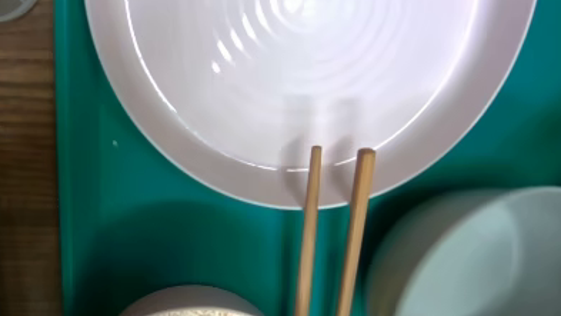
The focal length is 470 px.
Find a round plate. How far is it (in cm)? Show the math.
Position in the image: (271, 60)
Endpoints: (113, 87), (498, 87)
Apparent size = 498 - 113 = 385 px
Real size ≈ 16.7 cm
Depth = focal length × real size / apparent size = 470 × 16.7 / 385 = 20.4 cm
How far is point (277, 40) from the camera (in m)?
0.203
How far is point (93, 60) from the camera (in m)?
0.197
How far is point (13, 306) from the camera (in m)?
0.236
